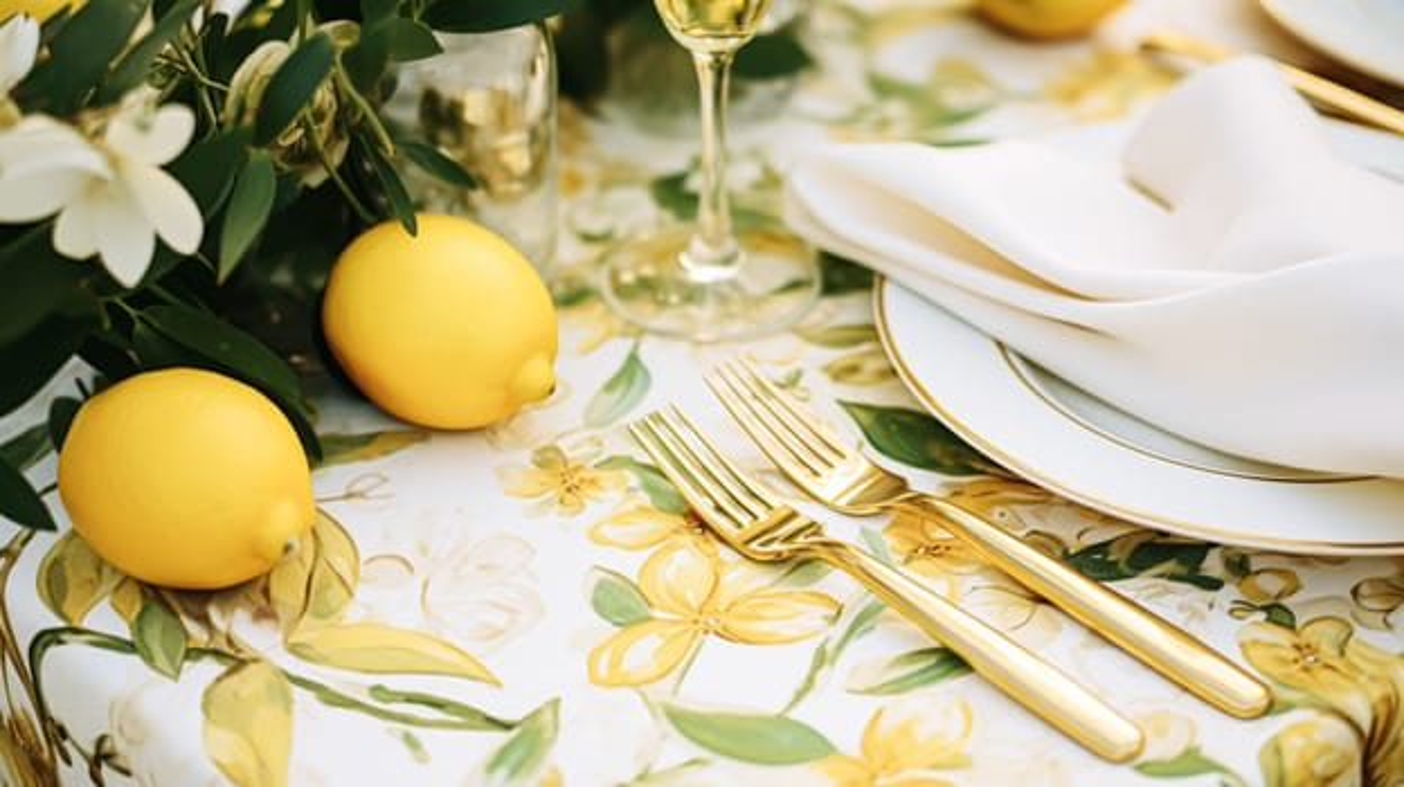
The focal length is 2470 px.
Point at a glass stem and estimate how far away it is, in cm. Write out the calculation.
Location: (714, 174)
Edge pixels: (712, 279), (714, 52)
Size in the image = √((714 − 712)² + (279 − 52)²) = 227 px
Actual size ≈ 7.5 cm
Distance = focal length × actual size / size in the image = 2470 × 7.5 / 227 = 81.6 cm
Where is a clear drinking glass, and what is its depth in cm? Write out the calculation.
Location: (489, 131)
Edge pixels: (464, 34), (543, 275)
Size in the image = √((543 − 464)² + (275 − 34)²) = 254 px
Actual size ≈ 8.1 cm
Distance = focal length × actual size / size in the image = 2470 × 8.1 / 254 = 78.8 cm
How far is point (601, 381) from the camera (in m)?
0.769
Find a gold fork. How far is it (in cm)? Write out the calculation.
Location: (995, 543)
Edge pixels: (707, 381), (1270, 704)
Size in the image = √((1270 − 707)² + (704 − 381)²) = 649 px
Actual size ≈ 17.9 cm
Distance = focal length × actual size / size in the image = 2470 × 17.9 / 649 = 68.1 cm
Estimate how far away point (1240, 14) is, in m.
0.921
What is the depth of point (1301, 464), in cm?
67.5
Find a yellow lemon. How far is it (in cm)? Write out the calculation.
Location: (185, 480)
Edge pixels: (61, 450), (316, 509)
Size in the image = √((316 − 61)² + (509 − 450)²) = 262 px
Actual size ≈ 6.9 cm
Distance = focal length × actual size / size in the image = 2470 × 6.9 / 262 = 65.0 cm
